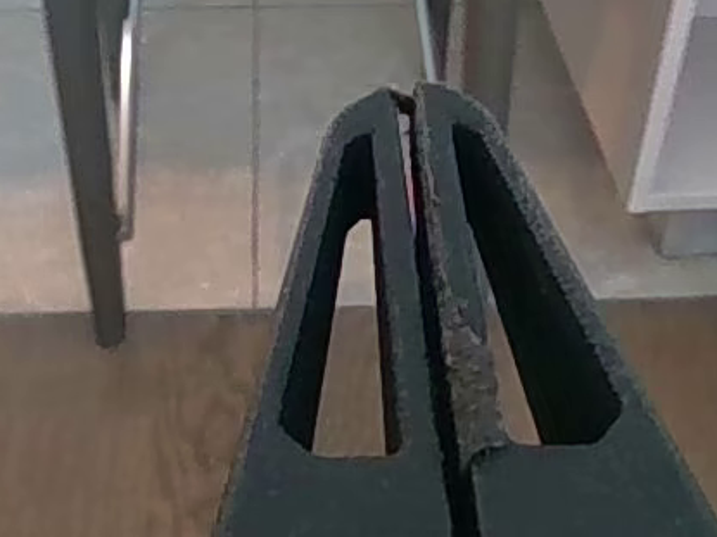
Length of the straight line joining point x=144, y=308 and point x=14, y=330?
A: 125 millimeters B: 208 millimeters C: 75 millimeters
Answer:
A
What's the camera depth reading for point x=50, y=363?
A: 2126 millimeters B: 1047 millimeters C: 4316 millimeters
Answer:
B
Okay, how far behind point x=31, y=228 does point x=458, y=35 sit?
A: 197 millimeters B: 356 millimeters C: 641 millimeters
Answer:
B
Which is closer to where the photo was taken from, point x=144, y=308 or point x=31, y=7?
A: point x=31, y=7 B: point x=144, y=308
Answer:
B
